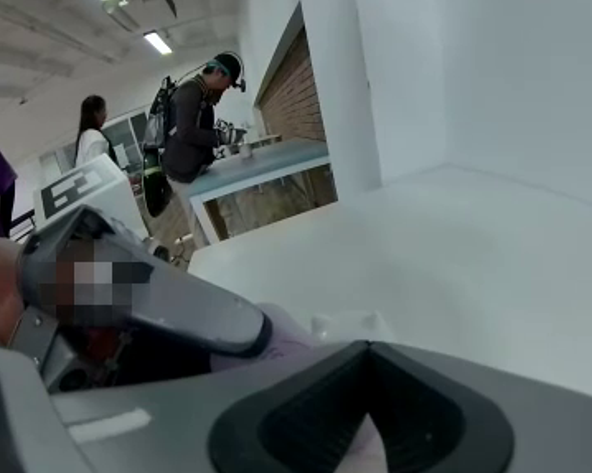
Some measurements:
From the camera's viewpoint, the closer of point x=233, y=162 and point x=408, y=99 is point x=408, y=99.
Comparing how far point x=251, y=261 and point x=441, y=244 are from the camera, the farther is point x=251, y=261.
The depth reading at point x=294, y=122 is 220.2cm.
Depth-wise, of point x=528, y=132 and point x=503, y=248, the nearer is point x=503, y=248.
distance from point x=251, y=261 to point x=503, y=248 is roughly 34.4cm
